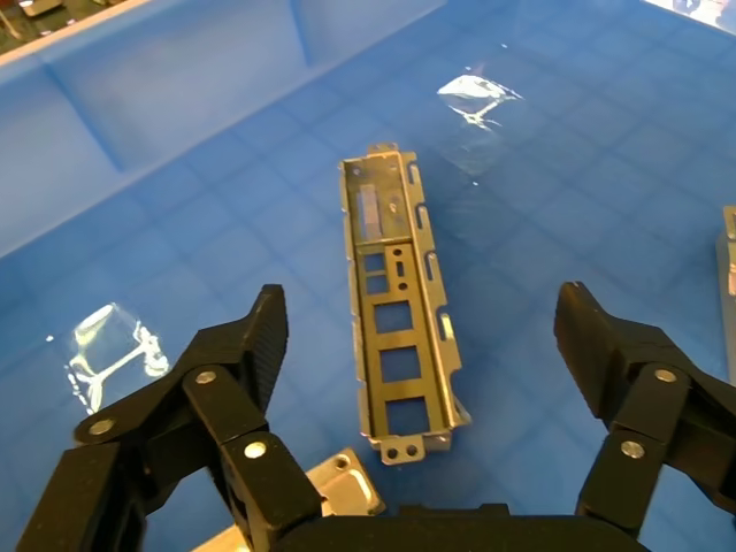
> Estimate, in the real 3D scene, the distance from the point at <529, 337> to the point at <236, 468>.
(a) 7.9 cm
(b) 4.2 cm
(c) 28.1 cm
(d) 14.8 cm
(d) 14.8 cm
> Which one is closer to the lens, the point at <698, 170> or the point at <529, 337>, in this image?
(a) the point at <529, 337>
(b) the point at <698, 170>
(a) the point at <529, 337>
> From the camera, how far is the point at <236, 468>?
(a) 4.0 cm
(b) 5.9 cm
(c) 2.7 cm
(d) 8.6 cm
(d) 8.6 cm
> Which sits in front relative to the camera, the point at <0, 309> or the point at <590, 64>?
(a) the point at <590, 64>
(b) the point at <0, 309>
(b) the point at <0, 309>
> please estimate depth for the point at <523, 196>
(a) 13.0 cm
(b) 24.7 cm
(b) 24.7 cm
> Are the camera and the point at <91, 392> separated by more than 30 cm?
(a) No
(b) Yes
(a) No
